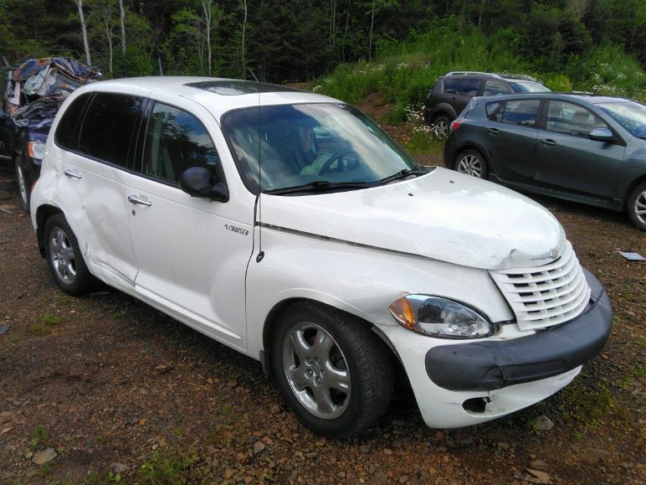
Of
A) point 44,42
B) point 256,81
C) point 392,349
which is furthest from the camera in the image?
point 44,42

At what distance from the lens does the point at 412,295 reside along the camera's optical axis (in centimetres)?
257

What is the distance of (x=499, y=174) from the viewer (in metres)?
8.19

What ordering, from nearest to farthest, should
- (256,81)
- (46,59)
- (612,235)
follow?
1. (256,81)
2. (612,235)
3. (46,59)

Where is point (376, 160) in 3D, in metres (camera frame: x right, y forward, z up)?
(0.36, 3.72, 0.55)

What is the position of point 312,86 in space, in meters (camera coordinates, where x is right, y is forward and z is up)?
(-0.53, 28.09, 7.89)

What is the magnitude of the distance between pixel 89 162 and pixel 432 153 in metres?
9.62

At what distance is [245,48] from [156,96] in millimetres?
32684

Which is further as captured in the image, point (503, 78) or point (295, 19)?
point (295, 19)

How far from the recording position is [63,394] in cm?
341

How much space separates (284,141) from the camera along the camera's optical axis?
3.46 meters

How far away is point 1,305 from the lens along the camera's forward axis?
476 cm

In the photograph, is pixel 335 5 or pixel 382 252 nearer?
pixel 382 252

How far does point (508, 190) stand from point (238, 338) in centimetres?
203

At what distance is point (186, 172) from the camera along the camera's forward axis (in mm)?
3190

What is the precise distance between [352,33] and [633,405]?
46.5 meters

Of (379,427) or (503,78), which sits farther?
(503,78)

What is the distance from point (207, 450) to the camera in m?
2.90

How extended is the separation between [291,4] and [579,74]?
26.4m

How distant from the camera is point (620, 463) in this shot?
278 centimetres

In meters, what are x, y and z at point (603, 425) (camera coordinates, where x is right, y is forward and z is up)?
(1.58, 3.08, -1.03)

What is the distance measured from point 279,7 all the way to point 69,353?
4335cm

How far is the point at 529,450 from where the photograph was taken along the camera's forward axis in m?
2.88
